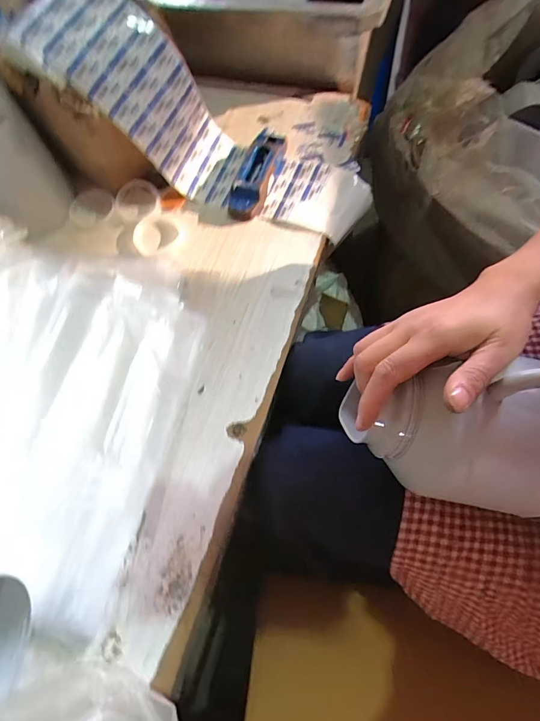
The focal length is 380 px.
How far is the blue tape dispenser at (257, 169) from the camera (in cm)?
50.8
